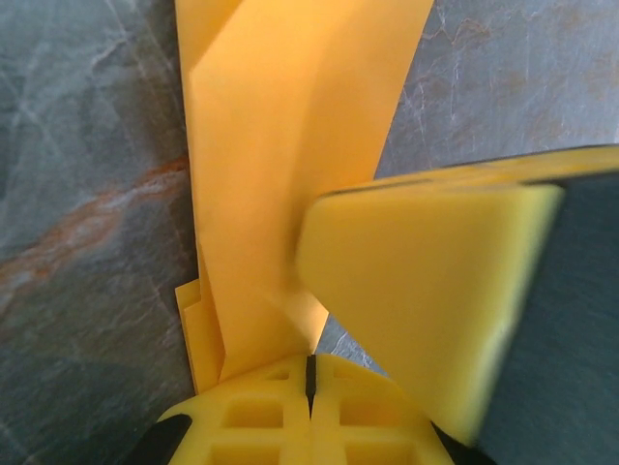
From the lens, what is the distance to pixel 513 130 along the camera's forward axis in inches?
7.00

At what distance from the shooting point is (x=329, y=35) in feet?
0.219

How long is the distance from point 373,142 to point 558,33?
19.2 cm

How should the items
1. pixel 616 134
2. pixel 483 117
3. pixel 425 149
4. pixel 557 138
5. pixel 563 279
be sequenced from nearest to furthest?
pixel 563 279
pixel 425 149
pixel 483 117
pixel 557 138
pixel 616 134

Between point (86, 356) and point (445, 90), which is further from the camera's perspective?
point (445, 90)

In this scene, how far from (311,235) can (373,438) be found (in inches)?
1.33

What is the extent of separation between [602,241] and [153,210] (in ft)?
0.196

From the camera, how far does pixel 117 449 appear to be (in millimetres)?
64

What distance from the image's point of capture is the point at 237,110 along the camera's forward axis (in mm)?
62

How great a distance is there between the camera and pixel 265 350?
3.18 inches

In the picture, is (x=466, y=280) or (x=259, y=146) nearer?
(x=466, y=280)

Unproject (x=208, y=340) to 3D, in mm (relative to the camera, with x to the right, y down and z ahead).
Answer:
(-18, 20, 72)

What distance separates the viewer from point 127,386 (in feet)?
0.207

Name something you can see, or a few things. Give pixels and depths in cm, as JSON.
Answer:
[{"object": "paper", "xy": [291, 145], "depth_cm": 6.8}]

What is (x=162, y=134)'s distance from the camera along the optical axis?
59mm

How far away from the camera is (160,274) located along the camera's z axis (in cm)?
6.4

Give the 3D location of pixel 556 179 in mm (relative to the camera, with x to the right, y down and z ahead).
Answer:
(29, -6, 43)
